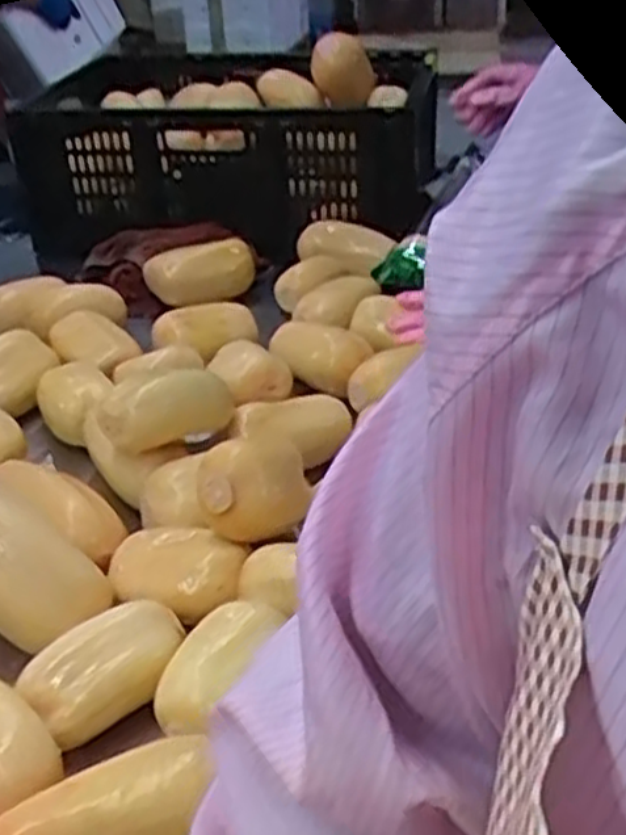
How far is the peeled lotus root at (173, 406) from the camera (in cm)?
87.4
